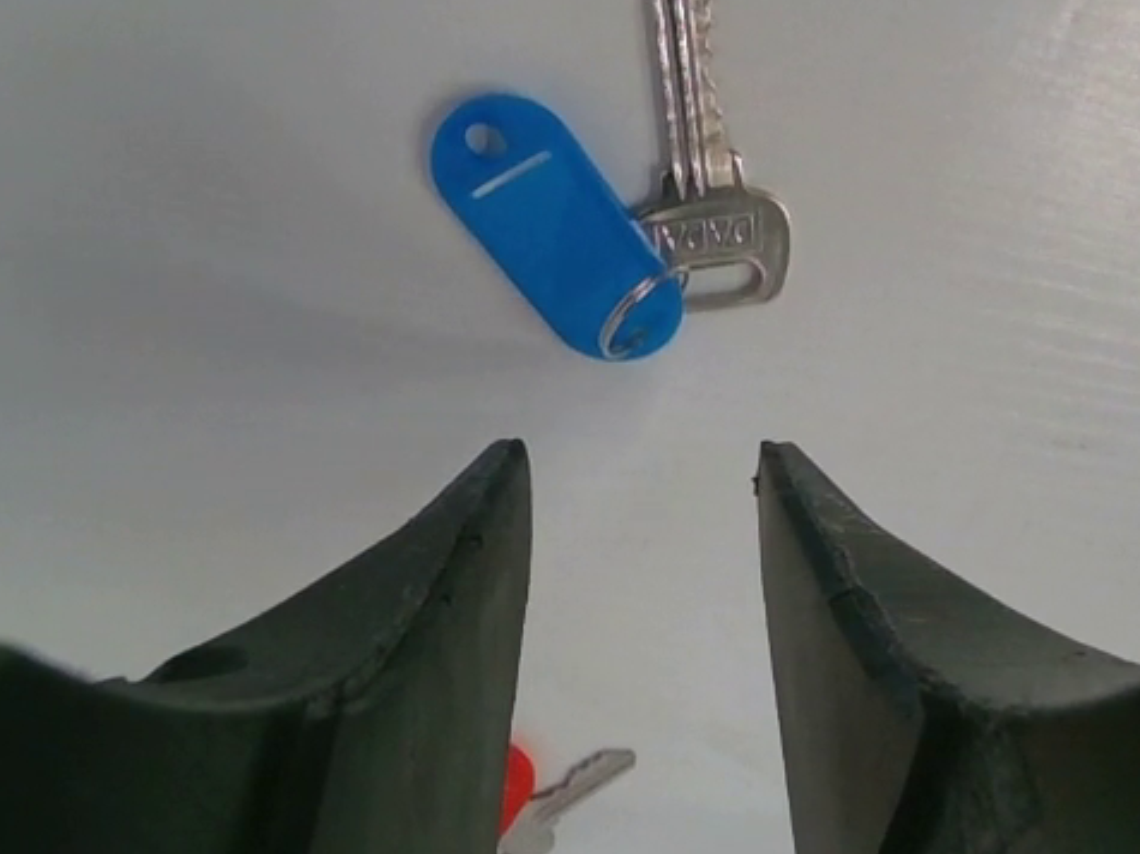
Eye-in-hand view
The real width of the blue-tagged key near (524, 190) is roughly 0.021 meters.
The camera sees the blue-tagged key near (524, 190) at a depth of 0.150 meters.
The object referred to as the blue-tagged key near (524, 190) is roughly 0.048 meters long.
